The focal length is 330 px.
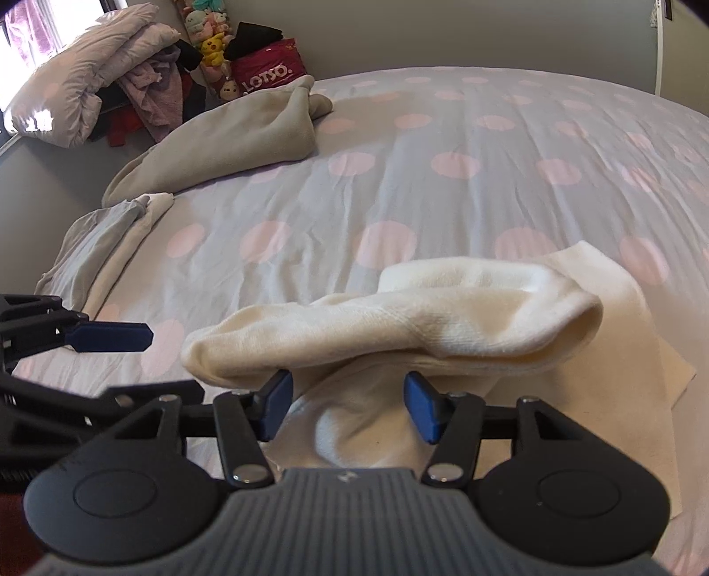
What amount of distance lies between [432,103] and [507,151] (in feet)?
0.849

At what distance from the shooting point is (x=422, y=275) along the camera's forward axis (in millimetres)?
191

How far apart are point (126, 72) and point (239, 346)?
1.569 m

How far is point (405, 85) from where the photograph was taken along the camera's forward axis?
2.319 ft

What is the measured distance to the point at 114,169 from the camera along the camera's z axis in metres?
1.214

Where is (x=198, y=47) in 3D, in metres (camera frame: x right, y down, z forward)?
(-0.881, -1.458, 1.360)

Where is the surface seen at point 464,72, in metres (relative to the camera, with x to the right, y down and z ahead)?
(0.327, -0.648, 0.748)

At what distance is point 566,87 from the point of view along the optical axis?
603 millimetres

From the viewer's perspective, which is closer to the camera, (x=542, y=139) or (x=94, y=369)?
(x=94, y=369)

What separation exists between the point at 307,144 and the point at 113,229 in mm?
352

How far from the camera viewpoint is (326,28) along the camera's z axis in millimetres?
1348

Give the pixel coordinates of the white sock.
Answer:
[399,319]

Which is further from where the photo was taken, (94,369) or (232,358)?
(94,369)

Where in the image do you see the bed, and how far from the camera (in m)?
[443, 177], 0.403 m

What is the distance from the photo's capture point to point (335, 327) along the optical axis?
0.140m

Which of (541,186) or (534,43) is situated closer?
(541,186)

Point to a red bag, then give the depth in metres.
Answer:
(271, 71), 1.426 metres

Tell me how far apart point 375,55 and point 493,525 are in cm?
192.4

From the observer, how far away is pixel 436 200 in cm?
37.5

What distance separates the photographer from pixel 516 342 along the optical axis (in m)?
0.118
